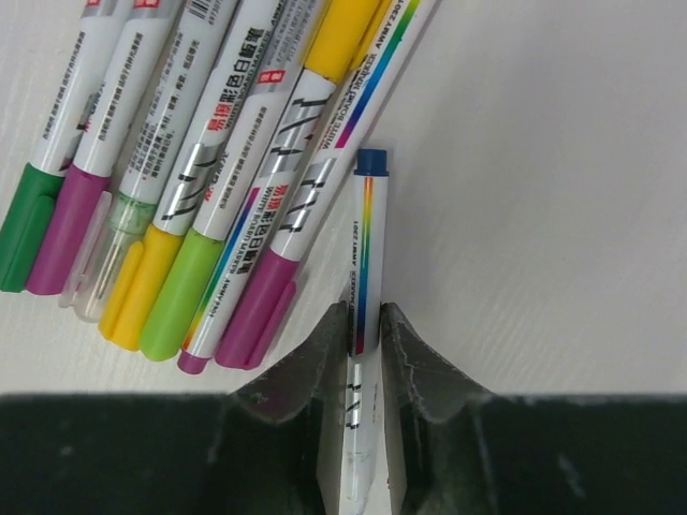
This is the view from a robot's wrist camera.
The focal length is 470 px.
<question>To pick up the yellow cap at (148,260), how wide is it across?</question>
<answer>Approx. 1.2 cm.</answer>
<question>How far off is the magenta cap at (85,187) from whoever took this picture?</question>
<answer>Approx. 13.1 cm.</answer>
<question>Camera distance of the yellow cap at (148,260)?</question>
<answer>Approx. 13.6 cm.</answer>
<question>Tell me the actual length of the yellow cap at (148,260).</question>
<answer>Approx. 3.8 cm.</answer>
<question>What's the camera depth reading for the pen at (142,40)?</question>
<answer>Approx. 12.2 cm.</answer>
